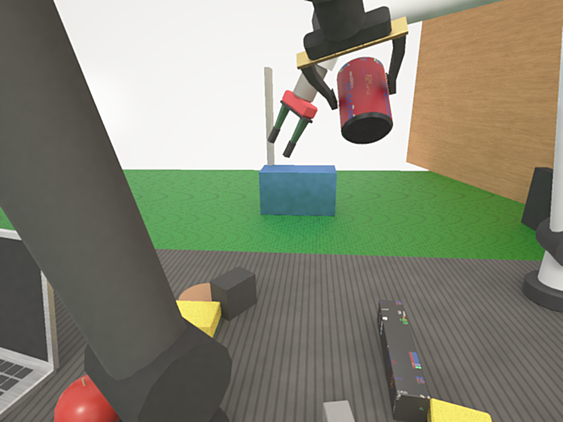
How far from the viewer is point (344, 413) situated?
35.8cm

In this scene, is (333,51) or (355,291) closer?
(333,51)

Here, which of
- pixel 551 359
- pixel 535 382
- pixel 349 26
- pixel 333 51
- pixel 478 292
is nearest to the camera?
pixel 349 26

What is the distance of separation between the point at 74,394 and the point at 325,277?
46.7 centimetres

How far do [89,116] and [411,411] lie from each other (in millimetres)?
434

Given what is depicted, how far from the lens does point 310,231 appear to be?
269.9cm

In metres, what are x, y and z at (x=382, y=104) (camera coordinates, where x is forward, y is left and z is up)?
(0.438, -0.139, 0.147)

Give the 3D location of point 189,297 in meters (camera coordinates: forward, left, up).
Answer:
(0.615, 0.177, -0.168)

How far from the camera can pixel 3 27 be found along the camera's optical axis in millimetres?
142

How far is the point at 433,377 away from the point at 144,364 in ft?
1.268

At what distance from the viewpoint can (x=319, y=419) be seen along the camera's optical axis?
384 millimetres

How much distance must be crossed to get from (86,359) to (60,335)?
1.060 feet

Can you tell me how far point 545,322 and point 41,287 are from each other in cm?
78.3

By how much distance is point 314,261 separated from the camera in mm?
750

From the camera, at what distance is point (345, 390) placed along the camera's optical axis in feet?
1.380

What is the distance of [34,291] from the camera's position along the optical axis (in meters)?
0.437

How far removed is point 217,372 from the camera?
0.916 feet

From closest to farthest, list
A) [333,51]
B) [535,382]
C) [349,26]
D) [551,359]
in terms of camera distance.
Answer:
[349,26], [333,51], [535,382], [551,359]

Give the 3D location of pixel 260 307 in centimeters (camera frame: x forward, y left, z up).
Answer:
(59.1, 4.0, -17.8)

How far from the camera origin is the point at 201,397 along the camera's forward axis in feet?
0.885

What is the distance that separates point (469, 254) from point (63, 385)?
2.456m

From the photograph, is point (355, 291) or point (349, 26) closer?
point (349, 26)
